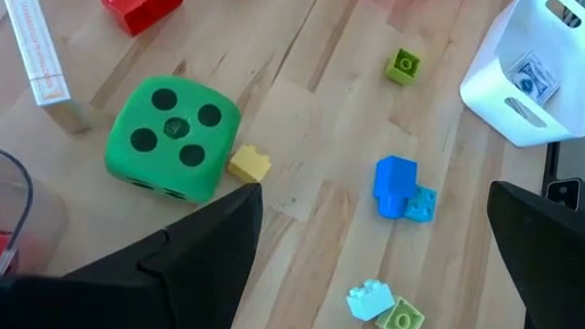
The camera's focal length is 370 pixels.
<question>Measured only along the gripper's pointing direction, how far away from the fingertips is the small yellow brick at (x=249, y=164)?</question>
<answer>Approximately 19.5cm.</answer>
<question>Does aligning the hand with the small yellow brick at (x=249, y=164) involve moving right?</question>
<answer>No.</answer>
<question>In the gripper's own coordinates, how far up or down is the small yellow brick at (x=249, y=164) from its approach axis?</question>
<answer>8.0cm down.</answer>
